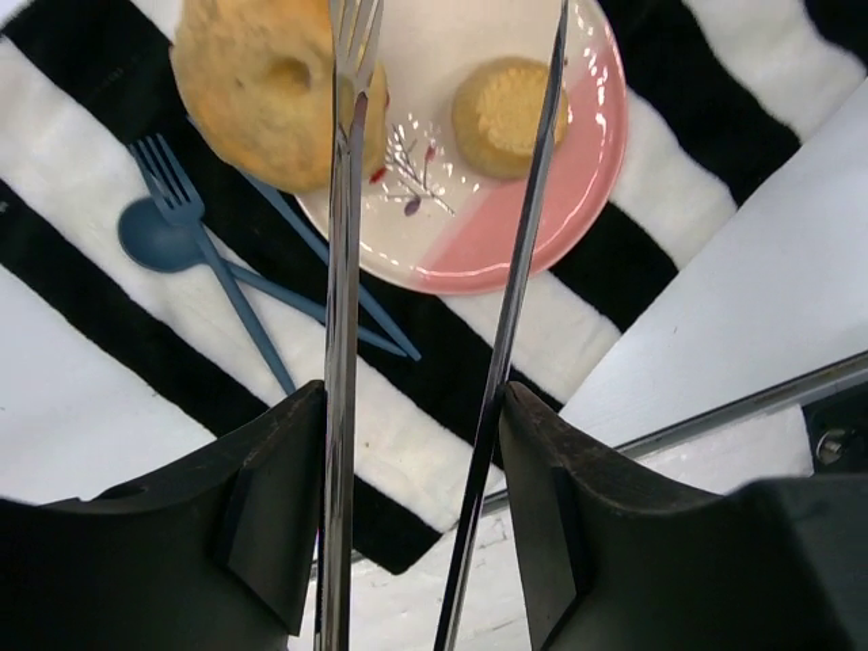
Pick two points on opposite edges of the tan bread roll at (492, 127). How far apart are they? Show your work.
Real size: about 5.9 cm
Edge pixels: (483, 173), (507, 58)
Size in pixels = sqrt((507 - 483)^2 + (173 - 58)^2) = 117 px
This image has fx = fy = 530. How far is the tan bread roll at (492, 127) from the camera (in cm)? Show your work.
Depth = focal length * real size / size in pixels = 530 * 5.9 / 117 = 26.7 cm
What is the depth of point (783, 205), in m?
0.366
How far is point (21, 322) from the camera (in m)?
0.303
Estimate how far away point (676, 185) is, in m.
0.342
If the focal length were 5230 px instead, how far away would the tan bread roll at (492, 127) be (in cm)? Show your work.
Depth = focal length * real size / size in pixels = 5230 * 5.9 / 117 = 263.7 cm
